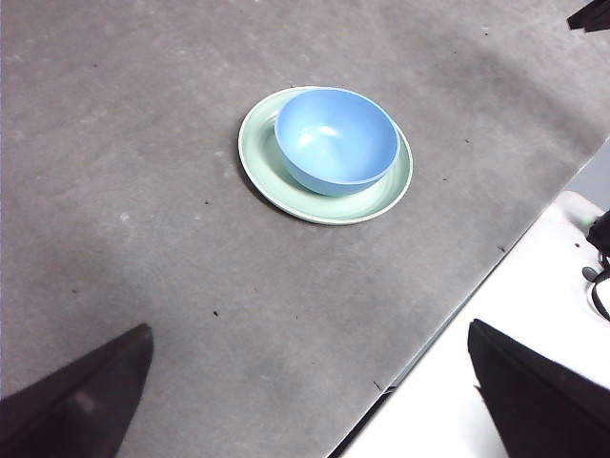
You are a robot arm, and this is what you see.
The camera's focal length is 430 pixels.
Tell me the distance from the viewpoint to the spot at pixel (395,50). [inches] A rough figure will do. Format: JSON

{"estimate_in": 26}

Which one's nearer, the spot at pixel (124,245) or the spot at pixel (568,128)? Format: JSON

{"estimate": "spot at pixel (124,245)"}

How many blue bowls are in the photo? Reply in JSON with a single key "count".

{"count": 1}

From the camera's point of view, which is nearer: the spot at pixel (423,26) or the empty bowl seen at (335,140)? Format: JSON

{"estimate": "empty bowl seen at (335,140)"}

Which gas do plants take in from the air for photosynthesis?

Carbon dioxide

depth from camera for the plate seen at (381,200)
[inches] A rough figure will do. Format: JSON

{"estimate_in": 19}

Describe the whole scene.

A light blue bowl sits on a pale green plate on a grey, speckled surface. Two dark gripper fingers reach in from the bottom corners, and a white area runs along the lower right. Parts of some dark objects show at the right edge.

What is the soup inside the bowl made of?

There is no soup, as the bowl is empty.

